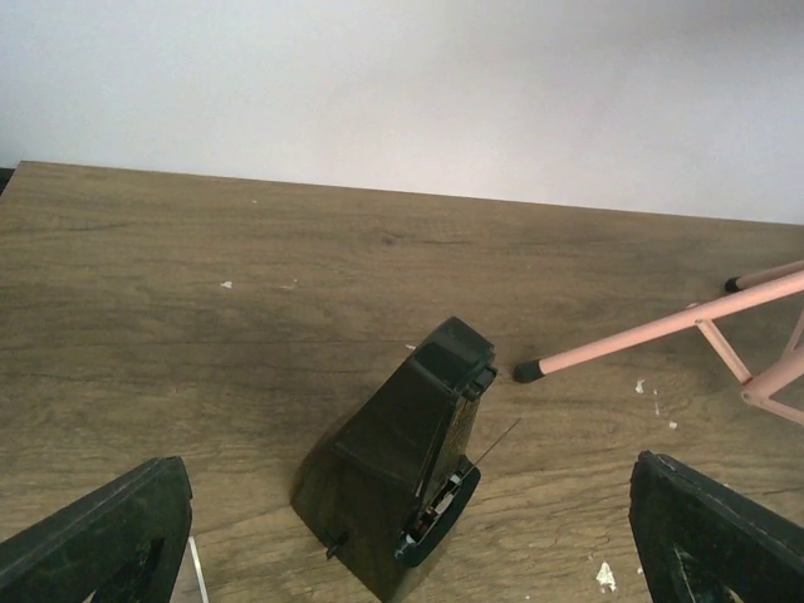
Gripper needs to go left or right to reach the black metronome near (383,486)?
left

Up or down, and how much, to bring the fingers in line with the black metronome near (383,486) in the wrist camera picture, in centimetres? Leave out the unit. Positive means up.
-12.2

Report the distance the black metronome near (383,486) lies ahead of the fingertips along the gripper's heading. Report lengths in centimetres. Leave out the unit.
12.2

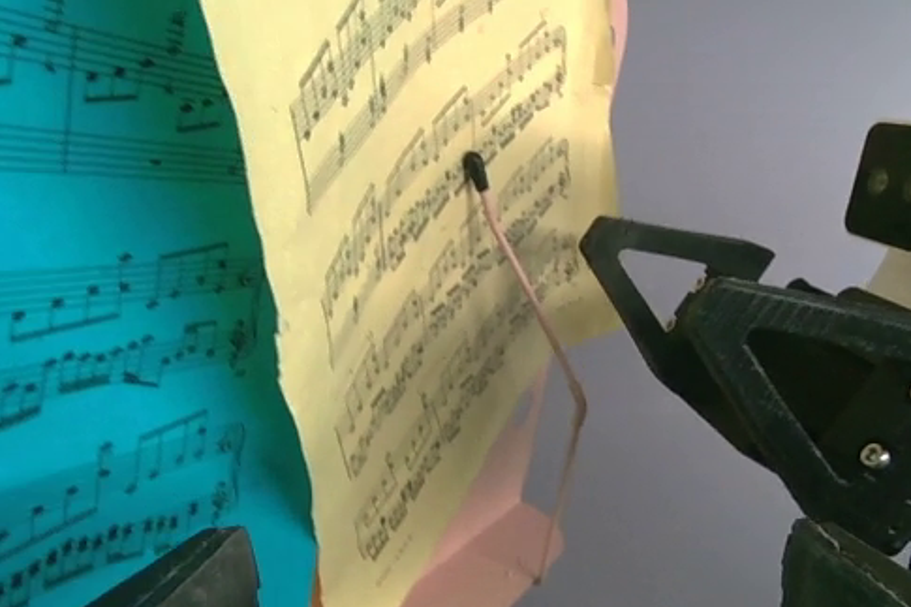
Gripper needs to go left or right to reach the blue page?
left

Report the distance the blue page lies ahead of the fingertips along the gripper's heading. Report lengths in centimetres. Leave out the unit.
4.6

